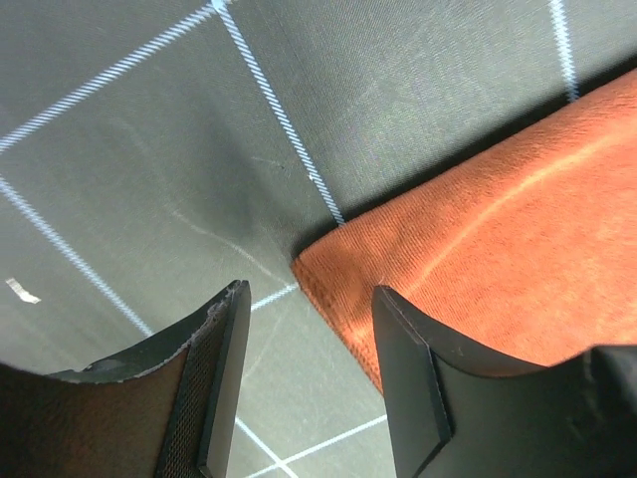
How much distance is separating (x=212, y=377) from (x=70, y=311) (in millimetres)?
117

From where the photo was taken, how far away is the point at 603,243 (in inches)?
7.06

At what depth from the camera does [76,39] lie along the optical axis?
127mm

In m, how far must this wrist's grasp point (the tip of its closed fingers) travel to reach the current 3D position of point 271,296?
0.038

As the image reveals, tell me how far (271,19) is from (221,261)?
0.096 m

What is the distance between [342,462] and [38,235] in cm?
21.1

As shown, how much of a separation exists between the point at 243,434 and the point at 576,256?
0.652 feet

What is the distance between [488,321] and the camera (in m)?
0.192

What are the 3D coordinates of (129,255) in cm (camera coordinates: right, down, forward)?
(-8.0, 0.6, 16.4)

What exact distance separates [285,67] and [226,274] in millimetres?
89

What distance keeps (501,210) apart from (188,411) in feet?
0.462

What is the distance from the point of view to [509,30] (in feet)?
0.455

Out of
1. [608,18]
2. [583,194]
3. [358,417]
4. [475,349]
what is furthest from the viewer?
[358,417]

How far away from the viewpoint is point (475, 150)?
0.520ft

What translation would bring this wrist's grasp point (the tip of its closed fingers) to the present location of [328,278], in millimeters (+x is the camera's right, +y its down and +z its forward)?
(7, -3, 16)

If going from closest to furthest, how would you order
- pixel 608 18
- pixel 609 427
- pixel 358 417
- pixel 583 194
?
pixel 609 427, pixel 608 18, pixel 583 194, pixel 358 417

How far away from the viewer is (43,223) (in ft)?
0.506

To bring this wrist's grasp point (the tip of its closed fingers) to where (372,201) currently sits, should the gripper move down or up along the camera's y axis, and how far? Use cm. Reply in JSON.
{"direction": "up", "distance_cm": 3.5}

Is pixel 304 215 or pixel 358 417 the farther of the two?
pixel 358 417

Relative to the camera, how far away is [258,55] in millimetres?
134

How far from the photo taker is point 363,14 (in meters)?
0.132

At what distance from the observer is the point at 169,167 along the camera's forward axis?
0.149 meters

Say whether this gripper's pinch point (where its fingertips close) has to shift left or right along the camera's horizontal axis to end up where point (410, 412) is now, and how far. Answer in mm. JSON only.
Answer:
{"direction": "right", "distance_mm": 25}

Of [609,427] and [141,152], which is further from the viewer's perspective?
[141,152]

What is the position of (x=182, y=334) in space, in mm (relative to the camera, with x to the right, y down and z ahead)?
(-32, 22, 92)

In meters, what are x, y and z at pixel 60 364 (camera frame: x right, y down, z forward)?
(-0.125, 0.060, 0.187)

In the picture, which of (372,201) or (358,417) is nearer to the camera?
(372,201)
